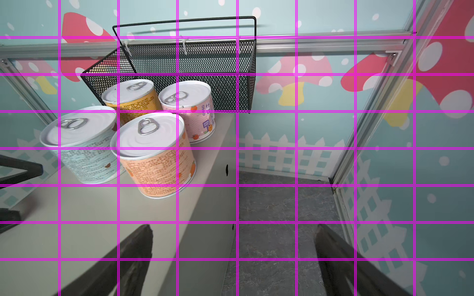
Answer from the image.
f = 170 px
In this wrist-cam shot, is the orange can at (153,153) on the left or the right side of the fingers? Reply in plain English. It's left for the orange can at (153,153).
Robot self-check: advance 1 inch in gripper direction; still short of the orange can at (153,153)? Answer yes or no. Yes.
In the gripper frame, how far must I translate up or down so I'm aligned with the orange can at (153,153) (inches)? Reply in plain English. Offset is 0.4 inches up.
